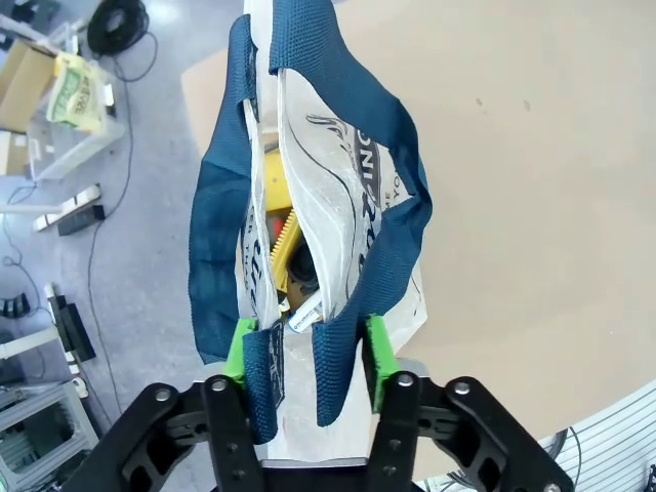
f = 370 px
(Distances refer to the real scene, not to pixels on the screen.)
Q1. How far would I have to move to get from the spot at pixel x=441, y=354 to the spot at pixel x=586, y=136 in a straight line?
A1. approximately 12.1 inches

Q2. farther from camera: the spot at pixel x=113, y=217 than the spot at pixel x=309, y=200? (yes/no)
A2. yes

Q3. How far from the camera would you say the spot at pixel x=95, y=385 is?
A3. approximately 63.5 inches

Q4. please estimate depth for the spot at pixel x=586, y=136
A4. approximately 13.5 inches

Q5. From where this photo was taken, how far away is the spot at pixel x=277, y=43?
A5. approximately 4.6 inches

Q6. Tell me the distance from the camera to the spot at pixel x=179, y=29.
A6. approximately 51.3 inches

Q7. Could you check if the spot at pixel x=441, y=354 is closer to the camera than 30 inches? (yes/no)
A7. yes

